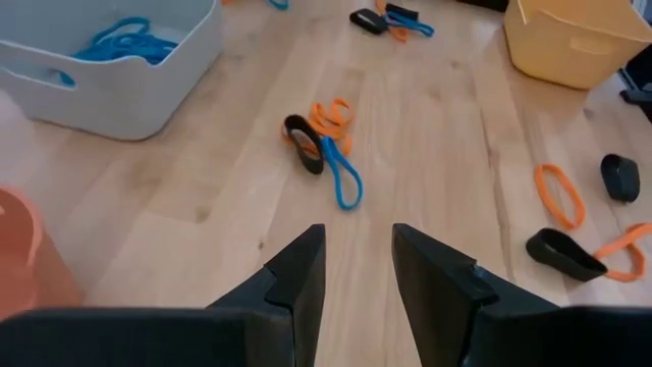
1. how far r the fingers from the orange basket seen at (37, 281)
About 14.8 centimetres
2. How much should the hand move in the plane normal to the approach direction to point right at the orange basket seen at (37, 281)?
14.2 centimetres to the left, 3.5 centimetres down
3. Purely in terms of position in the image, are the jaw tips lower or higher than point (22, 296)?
Higher
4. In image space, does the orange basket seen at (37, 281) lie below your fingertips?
Yes
